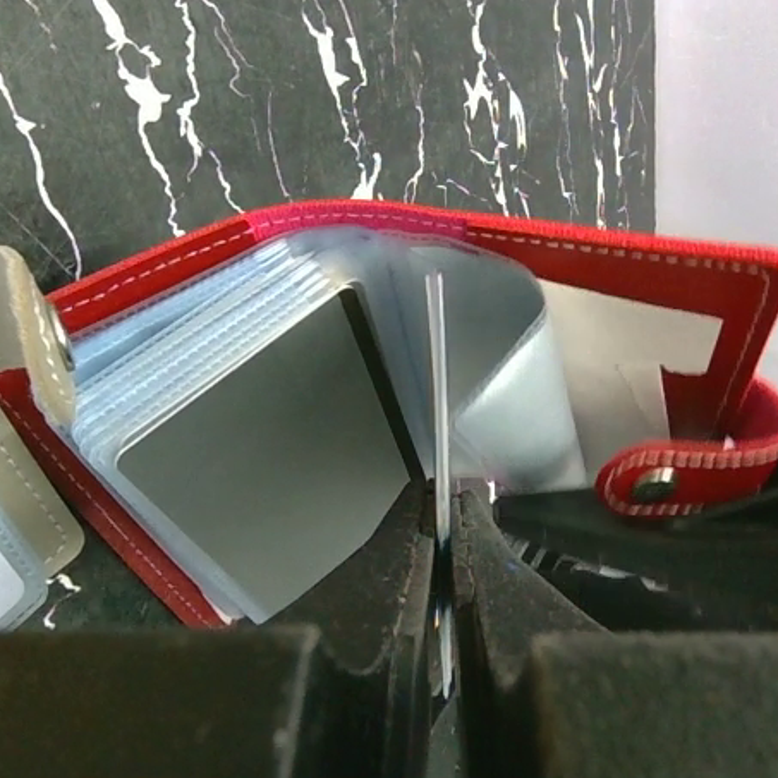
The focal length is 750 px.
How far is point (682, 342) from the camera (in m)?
0.145
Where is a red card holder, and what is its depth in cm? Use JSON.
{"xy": [717, 280], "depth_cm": 13.5}
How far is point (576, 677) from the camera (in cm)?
3.3
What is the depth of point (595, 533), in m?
0.147
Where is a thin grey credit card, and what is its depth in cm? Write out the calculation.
Position in the image: (277, 466)
Opposite edges: (168, 552), (393, 390)
Size in pixels = √((393 - 168)² + (552 - 390)²) = 277 px
Physical size ≈ 5.6 cm
Distance = focal length · physical size / size in pixels = 750 · 5.6 / 277 = 15.2 cm
